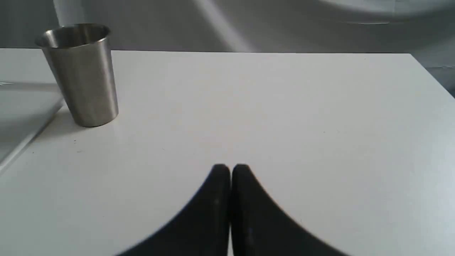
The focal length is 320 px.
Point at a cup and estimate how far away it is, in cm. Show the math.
Location: (82, 74)
Endpoints: (71, 25), (82, 126)
Size in pixels = sqrt((82 - 71)**2 + (126 - 25)**2) = 102 px
Real size ~ 14.0 cm
Distance = focal length * real size / size in pixels = 320 * 14.0 / 102 = 43.9 cm
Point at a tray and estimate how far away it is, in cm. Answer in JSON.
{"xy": [21, 121], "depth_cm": 45.8}
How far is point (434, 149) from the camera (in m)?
0.422
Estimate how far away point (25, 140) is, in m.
0.420
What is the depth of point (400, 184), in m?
0.369
